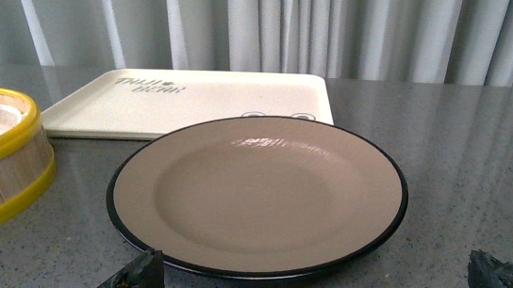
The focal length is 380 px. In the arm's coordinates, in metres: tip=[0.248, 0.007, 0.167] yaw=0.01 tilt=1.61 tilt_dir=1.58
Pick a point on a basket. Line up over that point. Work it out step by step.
Basket: pixel (4, 168)
Spot straight below the gripper: below the image
Offset right in the image ≈ -0.233 m
Offset up in the image ≈ 0.194 m
Image right, in the arm's axes = (cos(yaw), sin(yaw)) = (cos(0.01), sin(0.01)) = (1.000, 0.010)
Image up, in the arm's axes = (-sin(yaw), cos(yaw)) = (-0.010, 1.000)
Move = offset right × image right + offset up × image up = -0.233 × (1.000, 0.010) + 0.194 × (-0.010, 1.000) = (-0.235, 0.192) m
Goal = tip + move = (0.248, 0.007) + (-0.235, 0.192) = (0.013, 0.199) m
Distance to move = √((-0.235)² + 0.192²) = 0.303 m
Already lined up (within 0.02 m)? 0.303 ≥ 0.02, so no
